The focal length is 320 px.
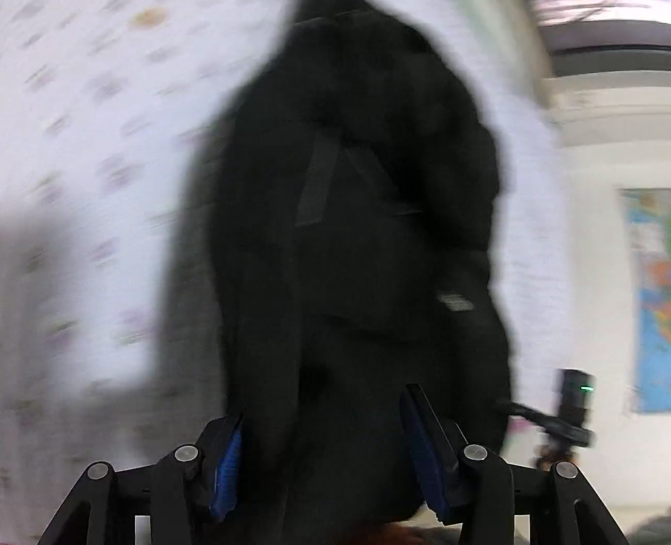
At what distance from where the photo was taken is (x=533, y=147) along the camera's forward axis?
2.815 ft

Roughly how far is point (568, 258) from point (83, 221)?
130.1cm

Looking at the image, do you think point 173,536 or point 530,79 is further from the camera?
point 530,79

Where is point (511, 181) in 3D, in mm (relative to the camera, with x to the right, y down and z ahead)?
(487, -266, 764)

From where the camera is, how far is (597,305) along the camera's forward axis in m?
0.913

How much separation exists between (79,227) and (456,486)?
0.198 meters

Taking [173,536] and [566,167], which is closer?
[173,536]

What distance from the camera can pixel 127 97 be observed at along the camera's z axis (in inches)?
5.62

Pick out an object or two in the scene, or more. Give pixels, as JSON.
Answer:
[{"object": "white floral sheet", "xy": [59, 124]}, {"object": "large black padded jacket", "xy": [353, 243]}]

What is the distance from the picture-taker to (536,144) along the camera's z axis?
869 mm

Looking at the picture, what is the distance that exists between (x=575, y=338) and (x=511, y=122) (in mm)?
825

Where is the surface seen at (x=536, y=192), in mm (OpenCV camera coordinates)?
(621, -267, 828)

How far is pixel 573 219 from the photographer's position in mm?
1030

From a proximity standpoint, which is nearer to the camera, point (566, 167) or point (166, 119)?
point (166, 119)

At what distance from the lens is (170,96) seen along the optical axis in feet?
0.537

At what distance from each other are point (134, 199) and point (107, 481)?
151 millimetres

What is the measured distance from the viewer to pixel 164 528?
0.130 ft

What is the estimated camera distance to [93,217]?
13.6 centimetres
